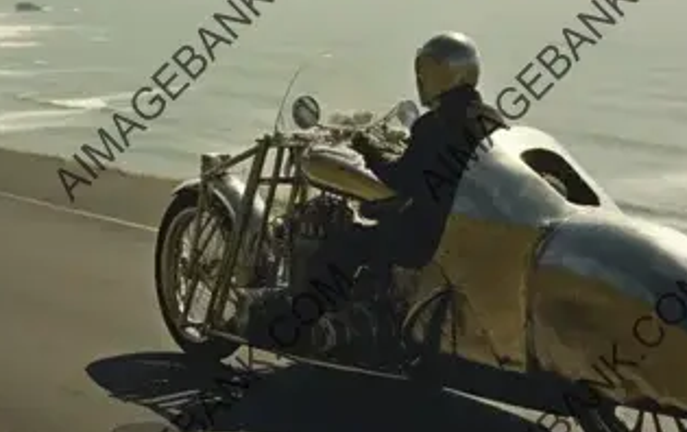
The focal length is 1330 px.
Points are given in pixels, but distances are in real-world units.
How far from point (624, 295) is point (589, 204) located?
115cm

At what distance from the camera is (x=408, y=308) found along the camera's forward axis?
333 inches

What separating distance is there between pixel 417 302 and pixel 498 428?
101cm

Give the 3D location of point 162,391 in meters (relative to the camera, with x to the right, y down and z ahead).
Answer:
(-1.31, 1.27, 9.59)

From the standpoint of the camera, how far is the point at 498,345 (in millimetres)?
7919

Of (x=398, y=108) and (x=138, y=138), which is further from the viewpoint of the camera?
(x=138, y=138)

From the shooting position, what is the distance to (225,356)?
33.1ft

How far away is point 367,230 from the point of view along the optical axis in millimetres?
8740

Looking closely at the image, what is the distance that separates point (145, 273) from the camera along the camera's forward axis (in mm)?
13492

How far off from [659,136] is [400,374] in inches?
2539

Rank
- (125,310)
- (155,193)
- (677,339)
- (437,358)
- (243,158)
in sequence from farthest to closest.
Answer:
(155,193) → (125,310) → (243,158) → (437,358) → (677,339)

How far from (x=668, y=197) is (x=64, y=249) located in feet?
137

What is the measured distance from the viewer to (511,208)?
310 inches

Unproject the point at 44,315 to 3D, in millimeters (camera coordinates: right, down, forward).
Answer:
(-2682, 891, 11857)

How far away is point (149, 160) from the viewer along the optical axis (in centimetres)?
6123

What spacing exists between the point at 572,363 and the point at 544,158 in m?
1.46

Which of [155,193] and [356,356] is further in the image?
[155,193]

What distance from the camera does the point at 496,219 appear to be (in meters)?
7.89

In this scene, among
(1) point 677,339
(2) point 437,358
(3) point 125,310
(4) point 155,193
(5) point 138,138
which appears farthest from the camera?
(5) point 138,138

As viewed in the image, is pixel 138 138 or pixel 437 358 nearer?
pixel 437 358

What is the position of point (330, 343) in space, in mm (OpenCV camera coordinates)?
(-87, 847, 8803)

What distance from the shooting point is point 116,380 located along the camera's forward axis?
9901mm

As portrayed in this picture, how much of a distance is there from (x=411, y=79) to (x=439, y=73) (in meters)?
68.8
